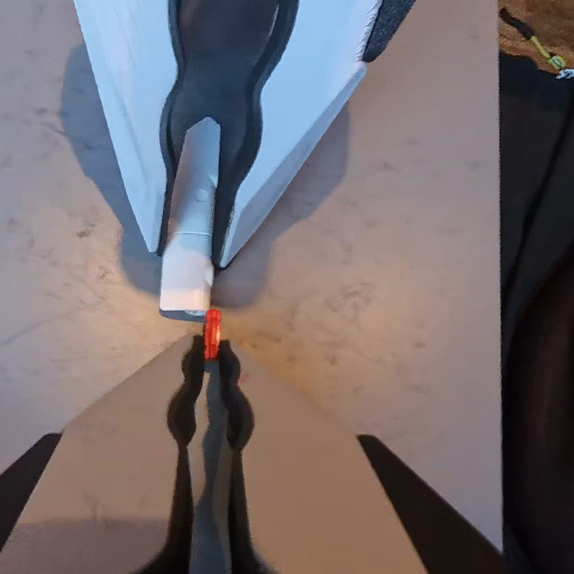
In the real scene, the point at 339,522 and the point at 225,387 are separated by 2.2 inches, point to point.
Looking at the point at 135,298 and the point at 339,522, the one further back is the point at 135,298.
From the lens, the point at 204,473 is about 5.5 inches away.
